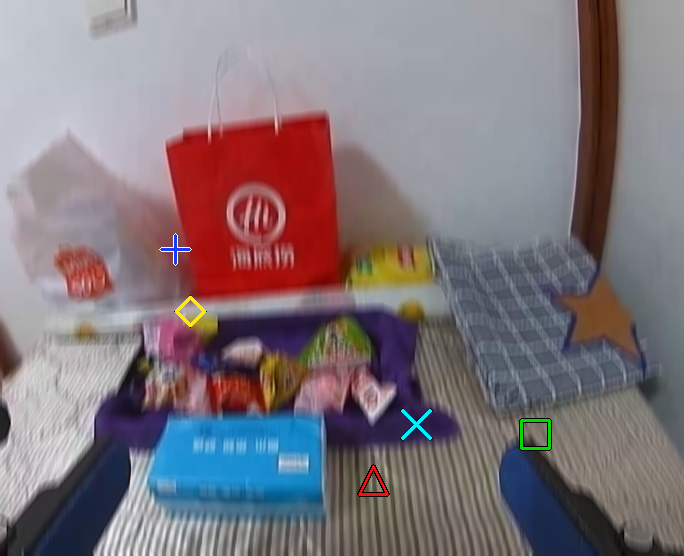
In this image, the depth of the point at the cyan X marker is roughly forty-two centimetres.
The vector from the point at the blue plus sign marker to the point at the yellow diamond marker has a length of fourteen centimetres.
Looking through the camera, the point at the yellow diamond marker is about fifty-nine centimetres away.
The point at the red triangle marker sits thirty-eight centimetres from the camera.
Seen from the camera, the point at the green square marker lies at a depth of forty-one centimetres.
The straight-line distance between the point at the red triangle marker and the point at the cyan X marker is seven centimetres.
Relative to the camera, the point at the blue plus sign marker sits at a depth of sixty-eight centimetres.
